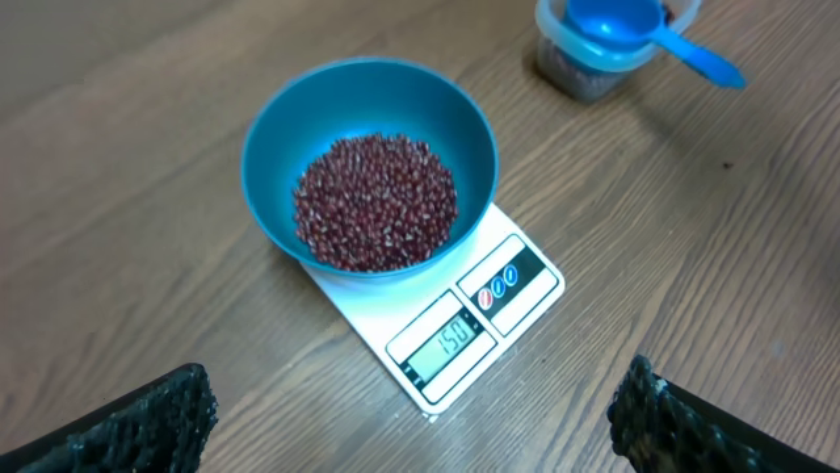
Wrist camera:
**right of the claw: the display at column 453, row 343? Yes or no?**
Yes

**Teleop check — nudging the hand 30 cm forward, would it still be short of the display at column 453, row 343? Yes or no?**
No

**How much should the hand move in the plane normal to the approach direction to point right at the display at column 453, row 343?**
Right: 2.3 cm and down: 13.8 cm

